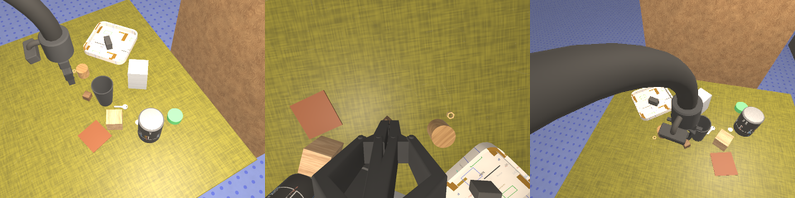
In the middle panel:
To line the gripper up with the cylinder seen at column 441, row 133 in its own frame, it must move 3.8 centimeters down.
Measured along the approach axis, the fingertips are short of the cylinder seen at column 441, row 133 by 6.3 centimeters.
The remaining forward travel before the fingers are even with the block seen at column 484, row 189 is 6.8 centimeters.
